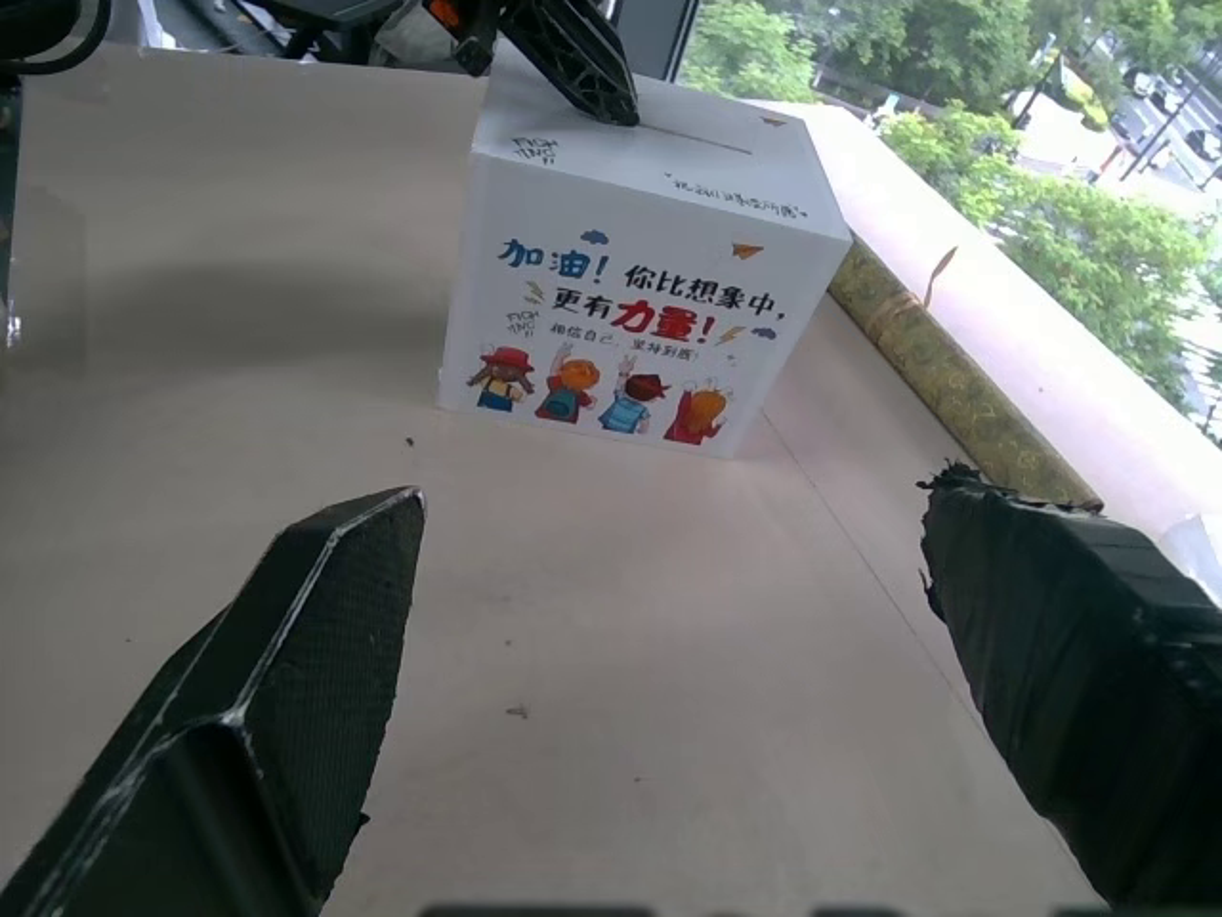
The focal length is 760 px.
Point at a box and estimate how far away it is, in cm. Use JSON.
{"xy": [646, 272], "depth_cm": 35.5}
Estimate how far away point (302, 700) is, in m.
0.067
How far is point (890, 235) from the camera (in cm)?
62.3
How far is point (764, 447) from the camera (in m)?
0.437
